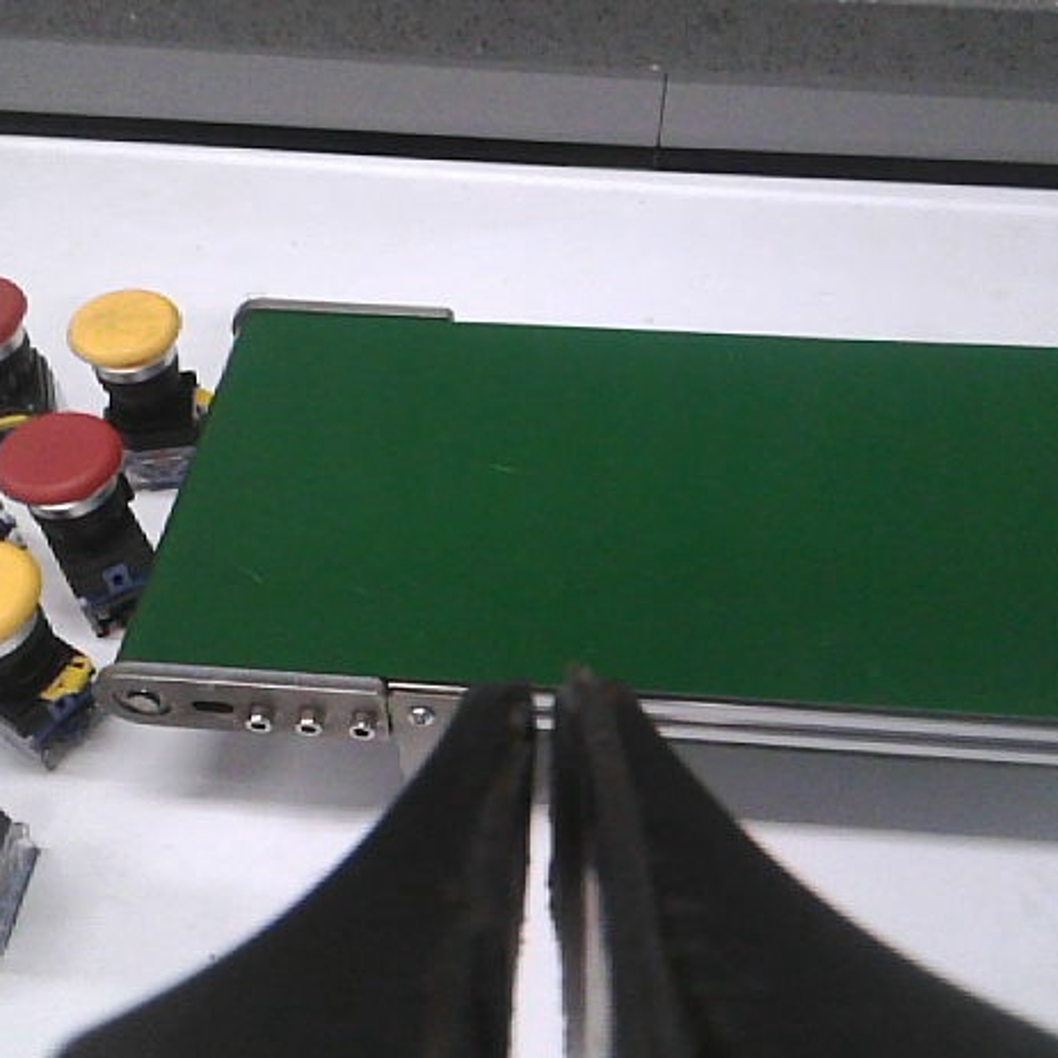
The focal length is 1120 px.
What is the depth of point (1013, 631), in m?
0.317
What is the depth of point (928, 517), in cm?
34.4
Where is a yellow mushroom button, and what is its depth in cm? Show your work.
Position in the image: (124, 330)
Edge pixels: (69, 331), (179, 331)
Apparent size = 179 - 69 = 110 px
True size ≈ 3.7 cm
Distance from the camera = focal length × true size / apparent size = 1120 × 3.7 / 110 = 37.7 cm
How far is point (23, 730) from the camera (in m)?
0.342
